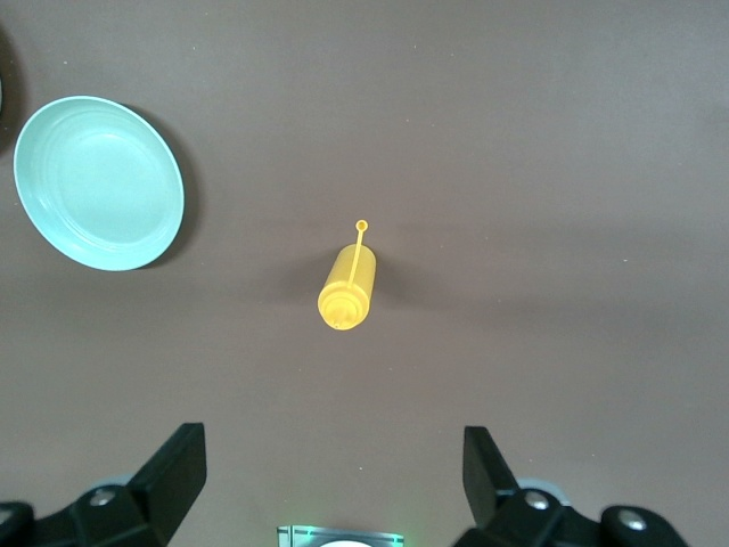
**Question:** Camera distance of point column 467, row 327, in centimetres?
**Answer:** 55.6 cm

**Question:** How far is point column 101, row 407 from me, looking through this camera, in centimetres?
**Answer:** 63.2 cm

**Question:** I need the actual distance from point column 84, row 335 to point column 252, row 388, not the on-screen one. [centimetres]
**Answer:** 23.9 cm

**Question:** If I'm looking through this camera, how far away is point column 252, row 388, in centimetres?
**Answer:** 60.7 cm

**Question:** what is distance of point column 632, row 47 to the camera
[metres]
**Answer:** 0.448 m

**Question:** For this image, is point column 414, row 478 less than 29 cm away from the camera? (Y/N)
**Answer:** N

